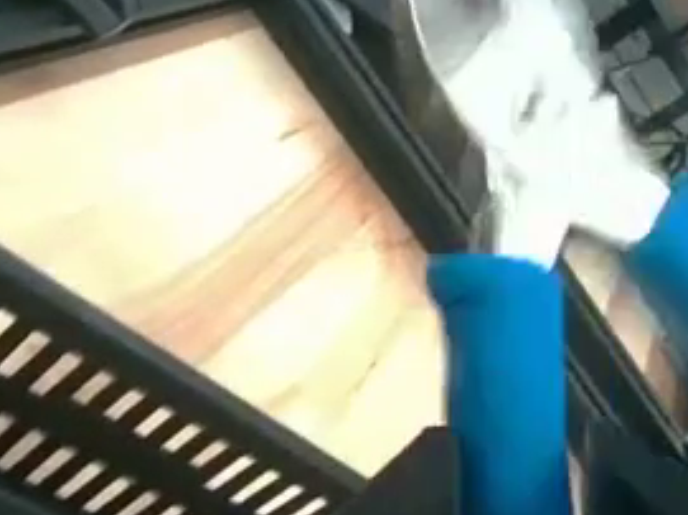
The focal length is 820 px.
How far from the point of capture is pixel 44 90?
0.816ft

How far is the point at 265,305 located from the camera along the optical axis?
27.0cm

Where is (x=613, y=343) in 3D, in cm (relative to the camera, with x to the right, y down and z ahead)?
(13.7, 4.4, 40.5)

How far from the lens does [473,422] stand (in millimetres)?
102

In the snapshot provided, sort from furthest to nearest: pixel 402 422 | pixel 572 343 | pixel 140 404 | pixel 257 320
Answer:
pixel 572 343 → pixel 402 422 → pixel 257 320 → pixel 140 404

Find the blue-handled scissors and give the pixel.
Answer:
(511, 485)

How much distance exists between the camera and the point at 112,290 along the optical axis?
231mm

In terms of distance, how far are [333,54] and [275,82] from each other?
0.095 feet

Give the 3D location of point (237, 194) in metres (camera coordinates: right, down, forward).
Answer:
(-0.035, -0.021, 0.287)

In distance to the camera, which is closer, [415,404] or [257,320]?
[257,320]

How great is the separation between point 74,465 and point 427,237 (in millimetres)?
207

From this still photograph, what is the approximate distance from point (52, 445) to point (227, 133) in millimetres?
149

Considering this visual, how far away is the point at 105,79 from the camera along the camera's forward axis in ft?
0.88

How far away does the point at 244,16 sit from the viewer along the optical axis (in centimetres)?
34.2

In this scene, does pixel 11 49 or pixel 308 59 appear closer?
pixel 11 49

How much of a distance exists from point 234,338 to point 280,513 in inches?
3.01

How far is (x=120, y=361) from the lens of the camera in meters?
0.16

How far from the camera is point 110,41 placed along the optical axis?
0.28 meters
